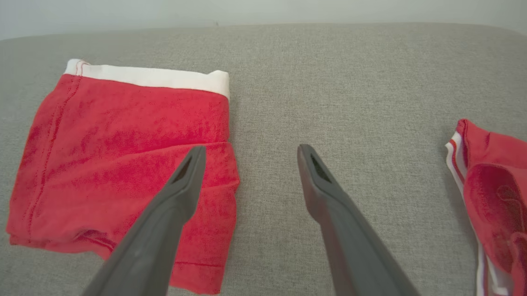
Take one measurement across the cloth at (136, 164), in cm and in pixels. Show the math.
Actual size ≈ 17.1 cm
Opposite edges: (27, 139), (236, 188)
Size in pixels = sqrt((236 - 27)^2 + (188 - 139)^2) = 215 px
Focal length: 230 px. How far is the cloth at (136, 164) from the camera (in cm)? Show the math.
Distance = focal length * actual size / size in pixels = 230 * 17.1 / 215 = 18.3 cm
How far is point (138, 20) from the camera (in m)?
0.536
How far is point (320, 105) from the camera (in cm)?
23.5
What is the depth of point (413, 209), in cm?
17.6
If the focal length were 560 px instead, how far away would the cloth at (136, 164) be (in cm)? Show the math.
Distance = focal length * actual size / size in pixels = 560 * 17.1 / 215 = 44.5 cm
